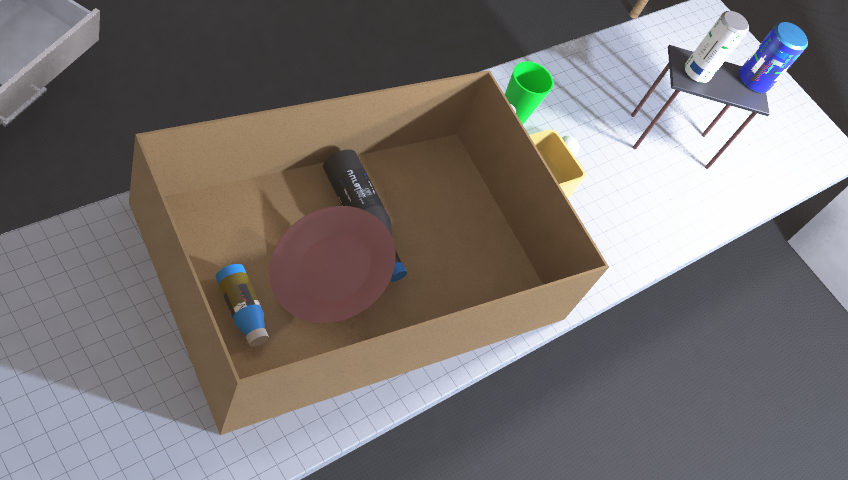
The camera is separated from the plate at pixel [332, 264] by 1.53 meters.
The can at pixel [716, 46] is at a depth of 1.72 meters.
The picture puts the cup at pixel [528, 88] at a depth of 1.85 meters.
